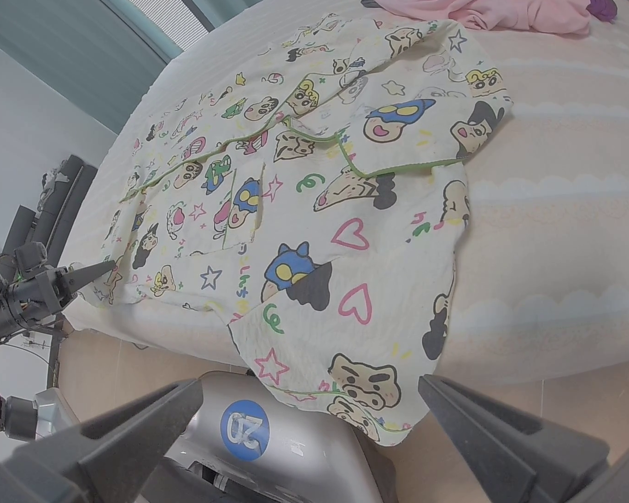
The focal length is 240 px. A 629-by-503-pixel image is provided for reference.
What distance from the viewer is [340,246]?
0.144 meters

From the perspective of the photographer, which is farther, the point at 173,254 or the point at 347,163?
the point at 173,254

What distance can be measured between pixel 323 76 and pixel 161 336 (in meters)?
0.361

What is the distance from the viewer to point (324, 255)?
0.146 meters

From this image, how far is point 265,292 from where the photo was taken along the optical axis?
16.5 centimetres

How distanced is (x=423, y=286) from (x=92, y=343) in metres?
1.792

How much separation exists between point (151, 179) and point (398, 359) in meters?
0.432

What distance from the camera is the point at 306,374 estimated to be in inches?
6.26

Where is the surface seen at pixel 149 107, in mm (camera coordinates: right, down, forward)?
(-605, -543, 690)

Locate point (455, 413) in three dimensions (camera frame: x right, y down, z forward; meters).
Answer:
(0.046, 0.052, 0.061)

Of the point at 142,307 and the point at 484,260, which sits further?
the point at 142,307

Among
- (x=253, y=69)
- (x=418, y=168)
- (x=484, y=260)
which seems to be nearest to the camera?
(x=484, y=260)

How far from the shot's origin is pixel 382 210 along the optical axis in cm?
14.9

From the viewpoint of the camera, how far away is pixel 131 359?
0.834 m

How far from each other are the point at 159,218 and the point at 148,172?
0.517 feet

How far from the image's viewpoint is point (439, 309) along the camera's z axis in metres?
0.118

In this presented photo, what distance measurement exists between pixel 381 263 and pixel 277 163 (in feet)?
0.425

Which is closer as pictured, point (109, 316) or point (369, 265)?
point (369, 265)

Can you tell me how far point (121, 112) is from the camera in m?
1.649

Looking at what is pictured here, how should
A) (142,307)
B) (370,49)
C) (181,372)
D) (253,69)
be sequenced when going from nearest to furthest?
(370,49) < (142,307) < (253,69) < (181,372)

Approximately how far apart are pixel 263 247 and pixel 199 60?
2.907 ft

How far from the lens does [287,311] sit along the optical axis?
0.156 meters

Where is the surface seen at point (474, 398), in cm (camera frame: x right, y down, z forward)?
(5.3, 4.7, 6.1)
